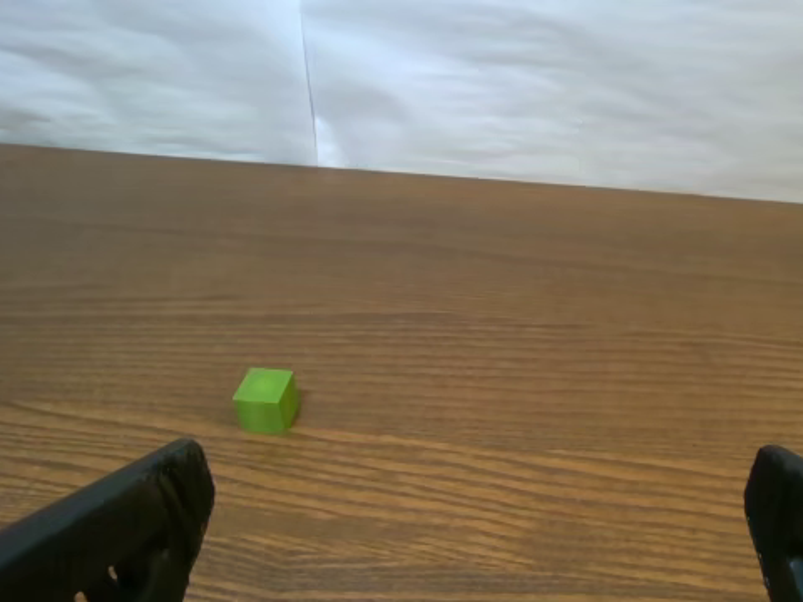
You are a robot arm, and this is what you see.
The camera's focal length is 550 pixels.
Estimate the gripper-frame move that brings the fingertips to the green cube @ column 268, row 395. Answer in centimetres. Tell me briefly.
You'd move 12.2 cm left, 11.9 cm down and 17.6 cm forward.

